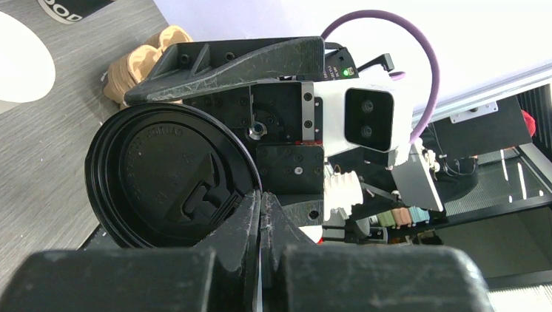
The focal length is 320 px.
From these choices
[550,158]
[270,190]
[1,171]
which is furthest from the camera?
[550,158]

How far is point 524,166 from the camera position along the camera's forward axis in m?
3.02

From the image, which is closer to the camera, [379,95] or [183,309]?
[183,309]

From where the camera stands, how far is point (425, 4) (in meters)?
0.68

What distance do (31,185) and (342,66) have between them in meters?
0.37

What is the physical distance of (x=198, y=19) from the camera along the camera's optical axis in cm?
75.2

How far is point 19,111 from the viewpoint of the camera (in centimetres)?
36.7

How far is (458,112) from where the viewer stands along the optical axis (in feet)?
2.48

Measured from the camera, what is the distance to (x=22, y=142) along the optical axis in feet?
1.18

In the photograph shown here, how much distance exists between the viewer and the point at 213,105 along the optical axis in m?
0.23

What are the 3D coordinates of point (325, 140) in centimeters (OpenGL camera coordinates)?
(3.7, 1.2, -24.7)

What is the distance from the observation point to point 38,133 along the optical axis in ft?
1.25

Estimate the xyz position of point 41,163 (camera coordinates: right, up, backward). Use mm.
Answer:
(-284, -9, -372)

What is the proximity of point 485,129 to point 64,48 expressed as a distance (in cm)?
103.4

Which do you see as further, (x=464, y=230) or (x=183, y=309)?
(x=464, y=230)

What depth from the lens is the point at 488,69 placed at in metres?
0.74

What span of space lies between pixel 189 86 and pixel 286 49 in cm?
6.7

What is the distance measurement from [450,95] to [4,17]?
2.745ft

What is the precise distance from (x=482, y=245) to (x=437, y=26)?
3.11 meters

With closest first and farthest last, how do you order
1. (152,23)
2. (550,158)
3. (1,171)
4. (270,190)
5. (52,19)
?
(270,190)
(1,171)
(52,19)
(152,23)
(550,158)

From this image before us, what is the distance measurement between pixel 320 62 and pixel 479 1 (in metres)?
0.66

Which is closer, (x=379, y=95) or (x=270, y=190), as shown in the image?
(x=379, y=95)

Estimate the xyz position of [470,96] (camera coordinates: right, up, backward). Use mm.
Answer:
(454, 139, -760)
